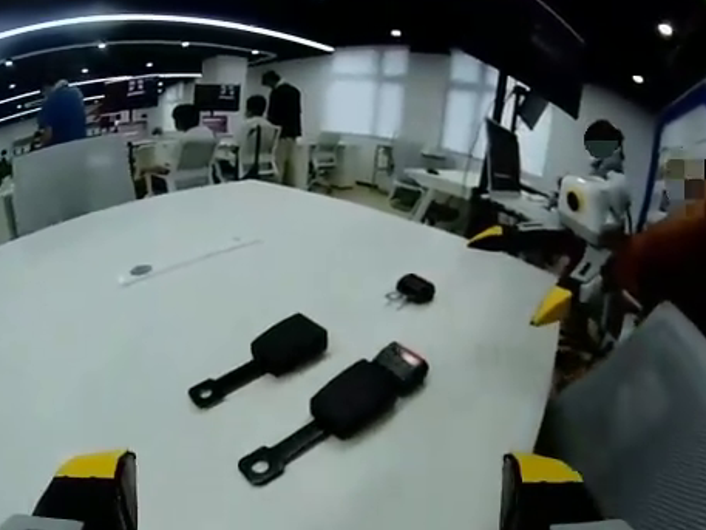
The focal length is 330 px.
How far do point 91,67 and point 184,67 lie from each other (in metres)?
1.76

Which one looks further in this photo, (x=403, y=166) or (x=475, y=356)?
(x=403, y=166)

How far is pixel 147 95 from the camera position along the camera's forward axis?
7.889 feet

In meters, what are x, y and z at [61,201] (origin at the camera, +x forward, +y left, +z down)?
(0.704, 0.891, -0.230)

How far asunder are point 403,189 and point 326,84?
359.7cm

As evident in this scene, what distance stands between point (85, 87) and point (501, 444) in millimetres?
6286

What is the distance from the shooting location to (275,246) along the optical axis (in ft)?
2.03

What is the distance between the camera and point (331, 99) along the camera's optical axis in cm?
496.0

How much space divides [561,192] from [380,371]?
0.924 feet

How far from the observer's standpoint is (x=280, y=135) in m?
3.19

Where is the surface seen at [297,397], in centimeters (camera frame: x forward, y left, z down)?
(28.6, 5.1, 12.5)

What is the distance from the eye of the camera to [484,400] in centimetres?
30.9

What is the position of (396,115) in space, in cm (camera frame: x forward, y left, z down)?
(444.0, -67.7, -220.2)

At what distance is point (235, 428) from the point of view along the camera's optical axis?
0.791 ft

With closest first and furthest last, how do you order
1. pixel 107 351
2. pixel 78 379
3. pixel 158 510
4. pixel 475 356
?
pixel 158 510
pixel 78 379
pixel 107 351
pixel 475 356

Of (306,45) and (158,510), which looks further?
(306,45)

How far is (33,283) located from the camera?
0.38m

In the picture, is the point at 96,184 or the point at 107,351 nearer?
the point at 107,351

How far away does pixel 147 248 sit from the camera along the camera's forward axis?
0.56m

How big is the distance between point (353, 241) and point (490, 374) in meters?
0.41

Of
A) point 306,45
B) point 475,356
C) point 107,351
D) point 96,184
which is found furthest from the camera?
point 306,45

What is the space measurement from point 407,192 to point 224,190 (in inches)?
68.19

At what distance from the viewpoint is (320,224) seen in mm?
774
